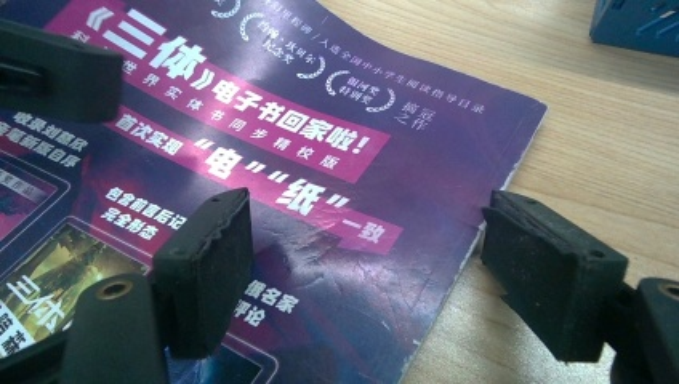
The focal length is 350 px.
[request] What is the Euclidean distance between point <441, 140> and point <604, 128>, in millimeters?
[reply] 62
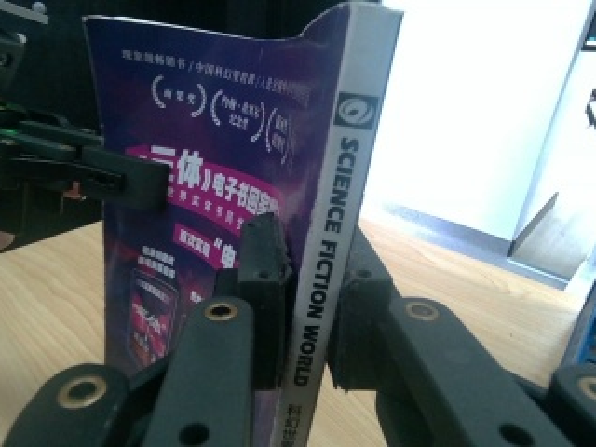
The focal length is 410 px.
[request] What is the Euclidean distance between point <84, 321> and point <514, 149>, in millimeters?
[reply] 1718
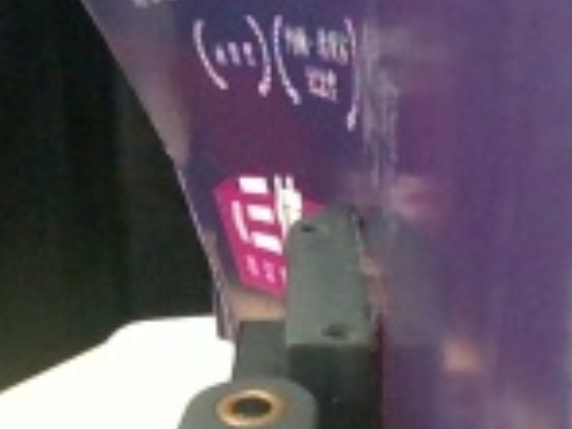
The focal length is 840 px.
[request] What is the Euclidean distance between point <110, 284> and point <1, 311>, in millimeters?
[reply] 235
